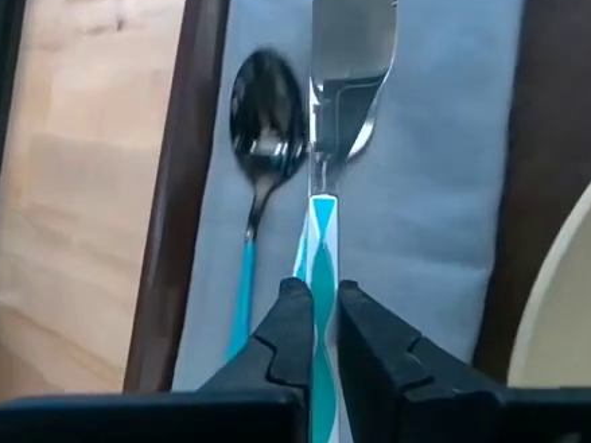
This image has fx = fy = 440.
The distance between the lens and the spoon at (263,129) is 17.5 cm.
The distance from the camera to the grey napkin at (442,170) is 14.6 cm.
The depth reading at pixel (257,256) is 18.3 cm.
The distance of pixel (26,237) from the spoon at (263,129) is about 22.2 cm.
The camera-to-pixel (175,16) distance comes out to 23.1 cm.
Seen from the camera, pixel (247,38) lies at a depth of 18.6 cm.
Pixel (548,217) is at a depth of 13.7 cm.
